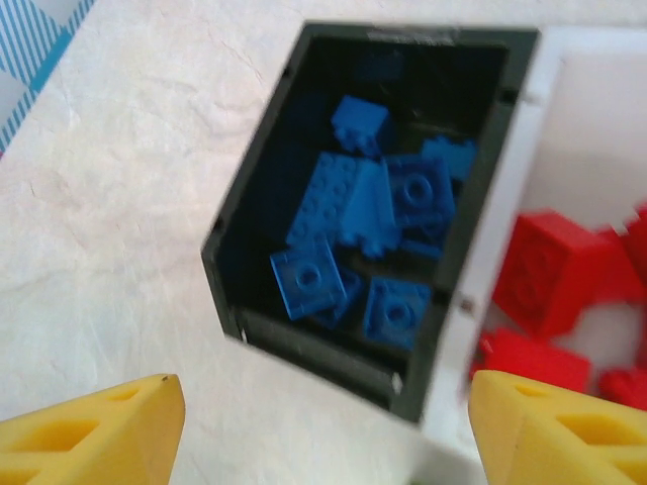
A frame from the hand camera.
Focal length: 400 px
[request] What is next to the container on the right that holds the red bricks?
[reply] A black bin with blue bricks in it is next to it.
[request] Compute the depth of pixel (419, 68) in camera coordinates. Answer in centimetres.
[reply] about 20.0 centimetres
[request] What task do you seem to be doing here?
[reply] Sorting toy bricks by colour
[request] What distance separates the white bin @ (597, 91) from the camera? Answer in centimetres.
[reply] about 20.4 centimetres
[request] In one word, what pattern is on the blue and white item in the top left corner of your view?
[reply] Striped
